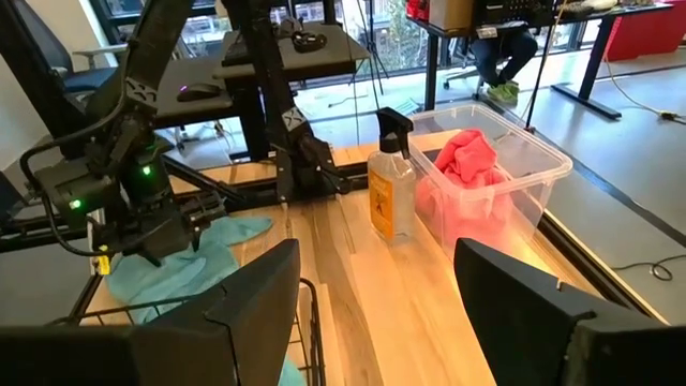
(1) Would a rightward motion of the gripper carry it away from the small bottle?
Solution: No.
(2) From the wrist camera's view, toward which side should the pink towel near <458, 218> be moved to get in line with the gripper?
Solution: left
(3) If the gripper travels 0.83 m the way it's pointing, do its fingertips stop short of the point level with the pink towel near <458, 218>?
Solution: No.
